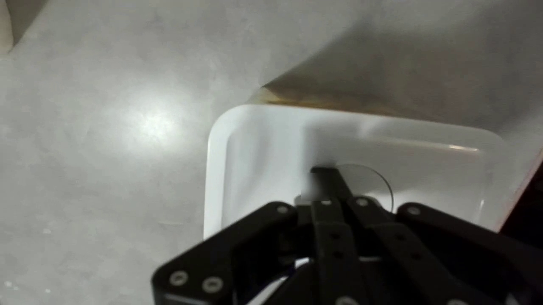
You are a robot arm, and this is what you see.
Prompt: I'd like the distance from the camera to the point at <23, 184>.
a. 0.36 m b. 0.55 m c. 0.84 m
Response: a. 0.36 m

Prompt: What's the distance from my viewpoint to the round white button located at <365, 180>?
a. 0.10 m b. 0.06 m c. 0.03 m d. 0.17 m
Response: d. 0.17 m

Prompt: Compute the norm of the vector from the point at <139, 213> to the round white button located at <365, 180>.
a. 0.09 m b. 0.29 m c. 0.52 m d. 0.16 m
Response: b. 0.29 m

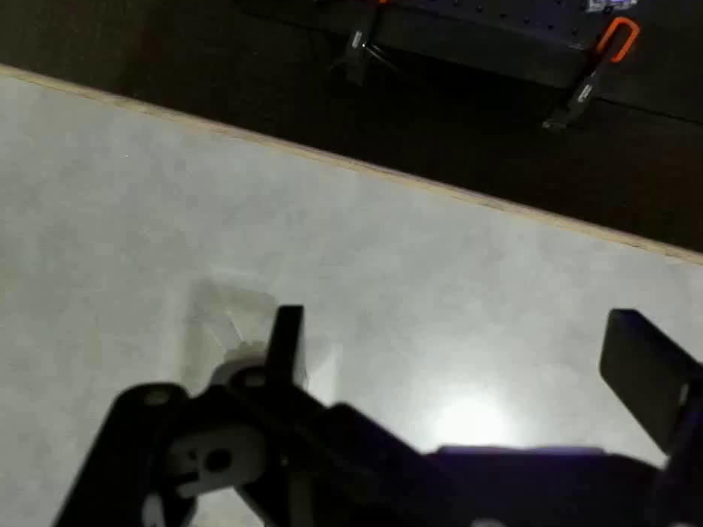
Prompt: I'd like the distance from the camera to the point at <436, 166>.
a. 2.93 m b. 1.33 m c. 1.97 m
Response: b. 1.33 m

Prompt: What's the distance from my viewpoint to the table located at <120, 185>?
a. 0.12 m b. 0.64 m c. 0.37 m d. 0.21 m
Response: b. 0.64 m

Prompt: Compute the norm of the vector from the table located at <120, 185> to the point at <627, 281>.
a. 0.58 m b. 0.27 m
Response: a. 0.58 m

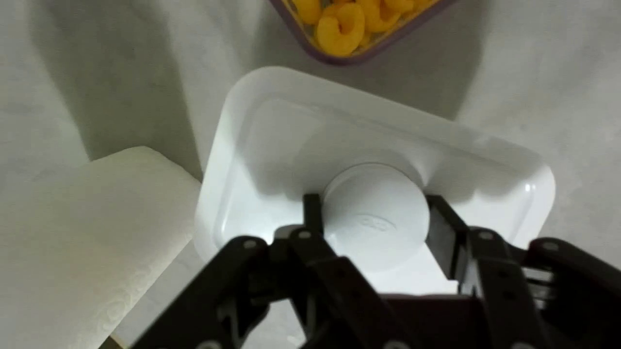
Prompt: I'd like the distance from the camera to the point at <548, 75>.
a. 0.60 m b. 0.28 m c. 0.06 m d. 0.13 m
Response: b. 0.28 m

Prompt: What's the distance from my viewpoint to the worktop located at <573, 121>?
a. 0.19 m b. 0.29 m c. 0.45 m
Response: b. 0.29 m

Prompt: Compute the norm of the vector from the white lid located at <310, 131> to the point at <403, 120>.
a. 0.02 m b. 0.08 m c. 0.15 m d. 0.05 m
Response: d. 0.05 m

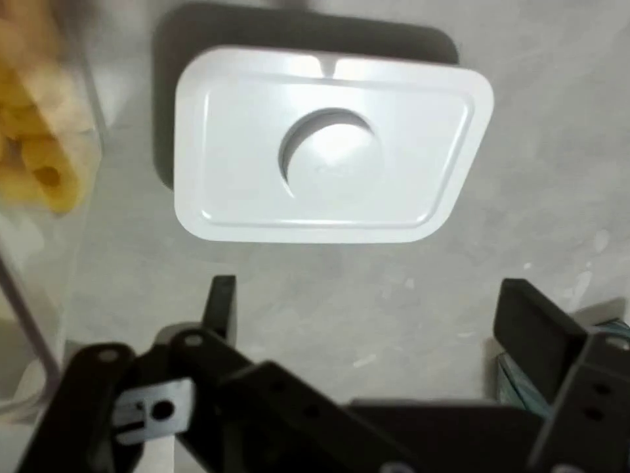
Prompt: I'd like the distance from the camera to the point at <535, 108>.
a. 0.30 m b. 0.16 m c. 0.09 m
Response: a. 0.30 m

Prompt: What's the distance from my viewpoint to the white lid located at <326, 158>?
a. 0.08 m b. 0.26 m c. 0.17 m d. 0.12 m
Response: b. 0.26 m

Prompt: Compute the norm of the vector from the point at <585, 188> to the white lid located at <326, 158>.
a. 0.71 m b. 0.38 m c. 0.20 m d. 0.11 m
Response: c. 0.20 m

